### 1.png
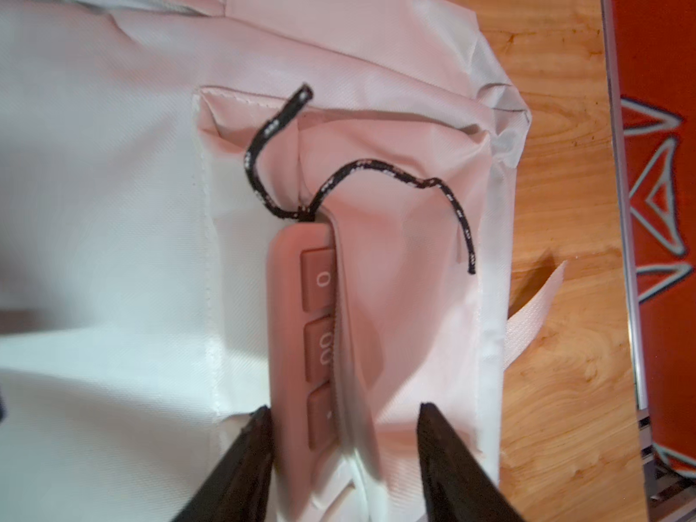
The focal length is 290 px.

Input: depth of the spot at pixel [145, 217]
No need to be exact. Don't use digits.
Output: twelve centimetres
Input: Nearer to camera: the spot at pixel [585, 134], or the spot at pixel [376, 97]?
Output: the spot at pixel [376, 97]
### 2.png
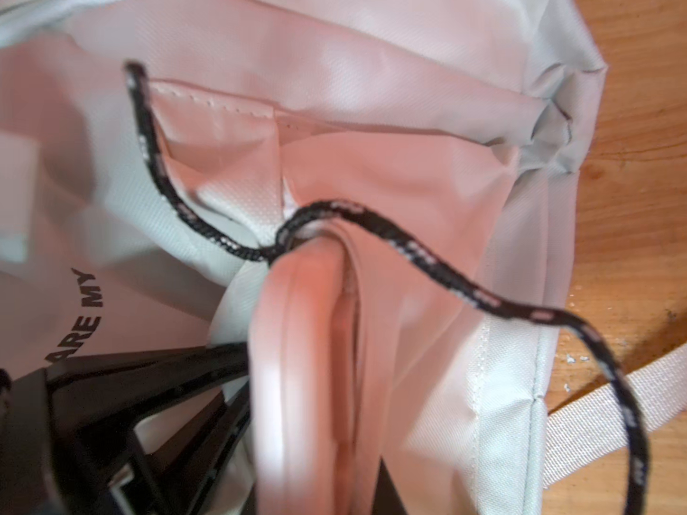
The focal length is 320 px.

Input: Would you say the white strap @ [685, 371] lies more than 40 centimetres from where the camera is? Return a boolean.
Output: false
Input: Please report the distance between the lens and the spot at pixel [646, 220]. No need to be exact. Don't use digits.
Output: eighteen centimetres
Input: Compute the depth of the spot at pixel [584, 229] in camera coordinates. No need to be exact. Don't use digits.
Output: eighteen centimetres
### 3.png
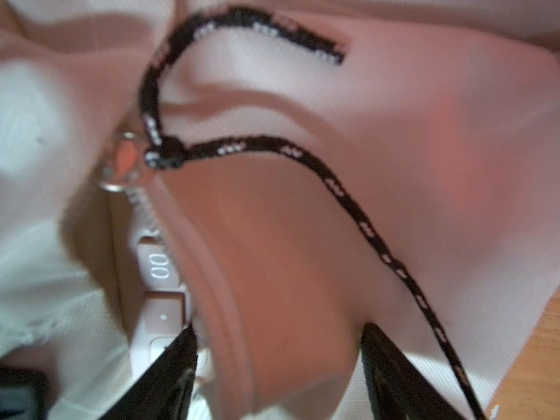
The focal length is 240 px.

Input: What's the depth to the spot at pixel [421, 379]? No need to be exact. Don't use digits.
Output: seven centimetres
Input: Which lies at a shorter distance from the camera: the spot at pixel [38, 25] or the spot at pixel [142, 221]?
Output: the spot at pixel [38, 25]
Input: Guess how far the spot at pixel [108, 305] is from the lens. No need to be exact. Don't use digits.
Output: nine centimetres
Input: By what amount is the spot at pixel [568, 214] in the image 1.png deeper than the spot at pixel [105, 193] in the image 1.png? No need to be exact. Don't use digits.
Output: thirteen centimetres
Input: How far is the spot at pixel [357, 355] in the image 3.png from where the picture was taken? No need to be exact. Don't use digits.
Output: ten centimetres
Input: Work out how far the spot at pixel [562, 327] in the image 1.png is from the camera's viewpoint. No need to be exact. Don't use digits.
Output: twenty-five centimetres
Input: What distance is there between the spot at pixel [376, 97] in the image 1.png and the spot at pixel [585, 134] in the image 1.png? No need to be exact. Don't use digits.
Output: twenty centimetres
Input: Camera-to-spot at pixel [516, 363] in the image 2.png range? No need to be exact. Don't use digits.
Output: eighteen centimetres
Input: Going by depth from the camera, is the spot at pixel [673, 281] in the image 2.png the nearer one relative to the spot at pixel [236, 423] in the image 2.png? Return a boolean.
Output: false
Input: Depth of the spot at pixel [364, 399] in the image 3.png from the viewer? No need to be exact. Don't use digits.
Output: eleven centimetres
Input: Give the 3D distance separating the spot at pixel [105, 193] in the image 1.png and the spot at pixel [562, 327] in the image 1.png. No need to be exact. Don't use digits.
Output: thirty-two centimetres
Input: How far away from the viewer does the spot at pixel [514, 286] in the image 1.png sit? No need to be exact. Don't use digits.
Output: twenty-three centimetres
